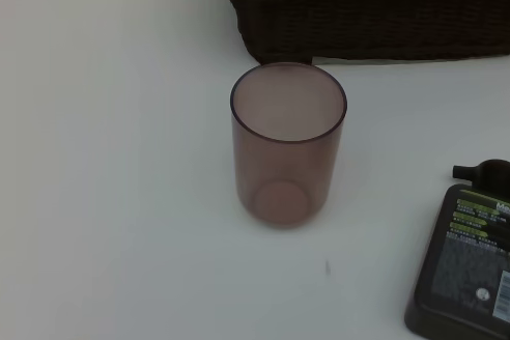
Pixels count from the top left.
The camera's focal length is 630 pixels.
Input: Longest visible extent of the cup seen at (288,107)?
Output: About 0.11 m.
